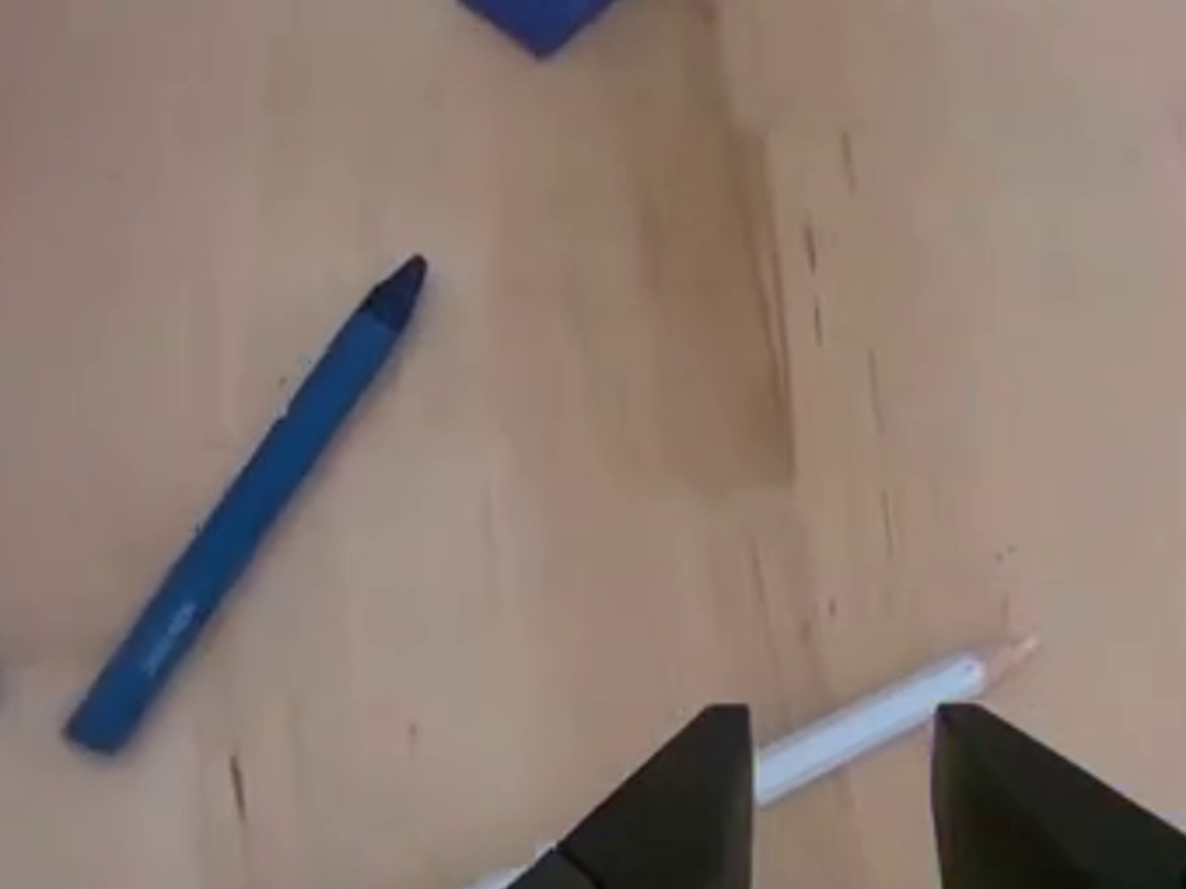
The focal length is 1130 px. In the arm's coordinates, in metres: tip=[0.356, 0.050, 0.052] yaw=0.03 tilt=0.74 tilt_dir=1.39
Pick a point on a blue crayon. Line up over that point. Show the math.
Blue crayon: at (211, 565)
Spot straight below the gripper: (740, 830)
Offset right in the picture ≈ -0.078 m
Offset up in the picture ≈ 0.033 m
Picture right, in the arm's axes = (cos(yaw), sin(yaw)) = (cos(0.03), sin(0.03)) = (1.000, 0.030)
Picture up, in the arm's axes = (-sin(yaw), cos(yaw)) = (-0.030, 1.000)
Move = offset right × picture right + offset up × picture up = -0.078 × (1.000, 0.030) + 0.033 × (-0.030, 1.000) = (-0.079, 0.031) m
Target = tip + move = (0.356, 0.050) + (-0.079, 0.031) = (0.277, 0.081) m
Length of the move = √((-0.079)² + 0.031²) = 0.085 m
Lined up already (within 0.02 m)? 0.085 ≥ 0.02, so no
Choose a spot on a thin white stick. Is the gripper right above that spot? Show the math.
Thin white stick: at (802, 757)
Spot straight below the gripper: (740, 830)
Offset right in the picture ≈ 0.008 m
Offset up in the picture ≈ 0.011 m
Picture right, in the arm's axes = (cos(yaw), sin(yaw)) = (cos(0.03), sin(0.03)) = (1.000, 0.030)
Picture up, in the arm's axes = (-sin(yaw), cos(yaw)) = (-0.030, 1.000)
Move = offset right × picture right + offset up × picture up = 0.008 × (1.000, 0.030) + 0.011 × (-0.030, 1.000) = (0.008, 0.011) m
Target = tip + move = (0.356, 0.050) + (0.008, 0.011) = (0.364, 0.061) m
Length of the move = √(0.008² + 0.011²) = 0.014 m
Lined up (within 0.02 m)? 0.014 < 0.02, so yes
